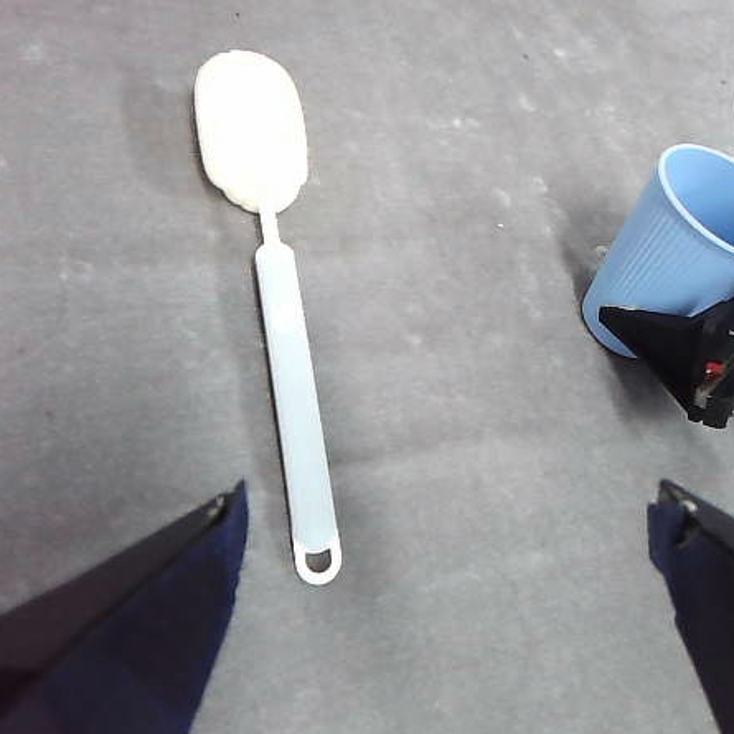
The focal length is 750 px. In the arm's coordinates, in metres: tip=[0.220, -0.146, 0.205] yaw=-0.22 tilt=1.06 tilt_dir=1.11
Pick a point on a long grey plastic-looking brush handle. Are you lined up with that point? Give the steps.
Long grey plastic-looking brush handle: at (312, 512)
Where the gripper would land, going straight down: (247, 728)
Gap right in the image ≈ 0.012 m
Gap up in the image ≈ 0.080 m
Image right, in the arm's axes = (cos(yaw), sin(yaw)) = (cos(-0.22), sin(-0.22)) = (0.976, -0.218)
Image up, in the arm's axes = (-sin(yaw), cos(yaw)) = (0.218, 0.976)
Move = gap right × image right + gap up × image up = 0.012 × (0.976, -0.218) + 0.080 × (0.218, 0.976) = (0.029, 0.075) m
New position = tip + move = (0.220, -0.146) + (0.029, 0.075) = (0.249, -0.071) m
Length of the move = √(0.029² + 0.075²) = 0.080 m
Lined up (within 0.02 m)? 0.080 ≥ 0.02, so no
